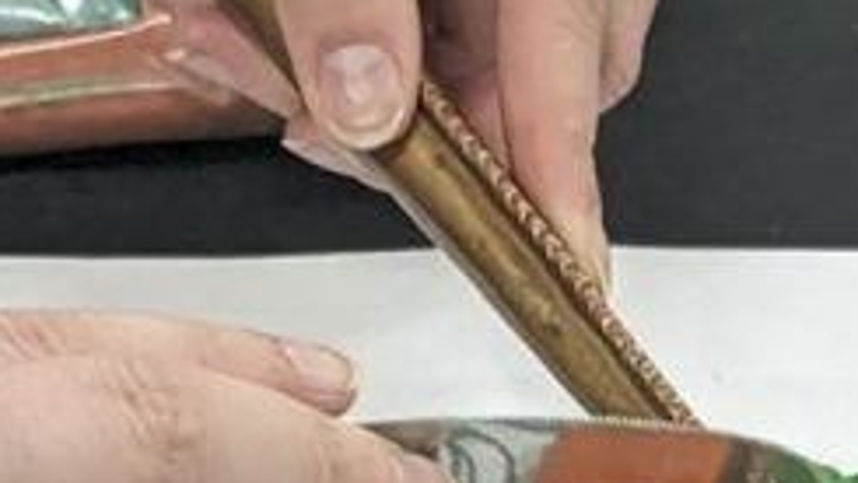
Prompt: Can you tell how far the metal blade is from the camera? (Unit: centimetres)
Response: 61.4

